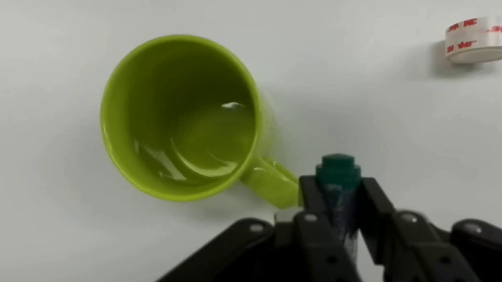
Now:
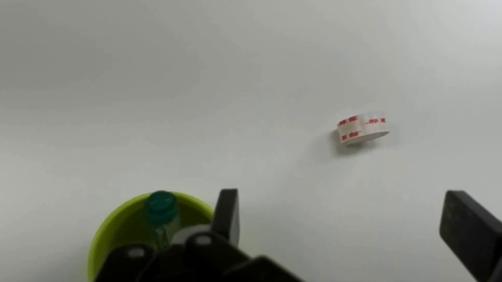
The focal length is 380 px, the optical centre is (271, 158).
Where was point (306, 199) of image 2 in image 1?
[381, 123]
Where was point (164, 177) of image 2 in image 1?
hidden
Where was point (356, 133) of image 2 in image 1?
[469, 43]
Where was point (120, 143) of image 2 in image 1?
[179, 18]
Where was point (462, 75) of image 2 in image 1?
out of view
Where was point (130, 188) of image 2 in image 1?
hidden
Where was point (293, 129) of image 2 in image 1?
[384, 31]
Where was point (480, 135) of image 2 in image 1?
out of view
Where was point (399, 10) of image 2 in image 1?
out of view
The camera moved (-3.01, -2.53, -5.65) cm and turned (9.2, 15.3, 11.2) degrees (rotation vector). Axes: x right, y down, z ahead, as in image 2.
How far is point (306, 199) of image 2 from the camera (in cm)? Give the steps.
Match in image 1: (381, 123)
Lens distortion: small
With the camera's turn undone = (381, 123) rotated by (-9.2, -15.3, -11.2) degrees = (274, 174)
Parallax in x = 274 - 306 = -32 px
Pixels from centre = 274 - 271 = 3 px
Depth = (focal length * move right - pixels from centre * move ahead) / parallax = (380 * (-3.01) - 3 * (-5.65)) / (-32) = (-1143.8 - (-16.95)) / (-32) = -1126.85 / (-32) = 35.2 cm
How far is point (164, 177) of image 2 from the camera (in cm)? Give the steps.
Match in image 1: hidden, so can't triangulate
Depth by eye: about 32.8 cm
